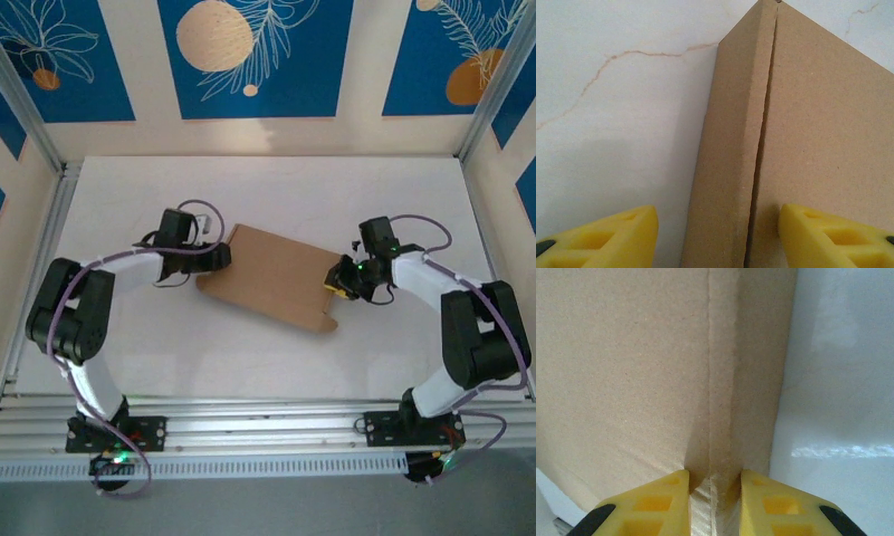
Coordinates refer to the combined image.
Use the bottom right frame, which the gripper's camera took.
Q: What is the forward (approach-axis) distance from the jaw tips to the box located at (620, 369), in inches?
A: about 1.2 inches
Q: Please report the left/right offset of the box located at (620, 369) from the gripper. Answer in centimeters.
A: left 4.6 centimeters
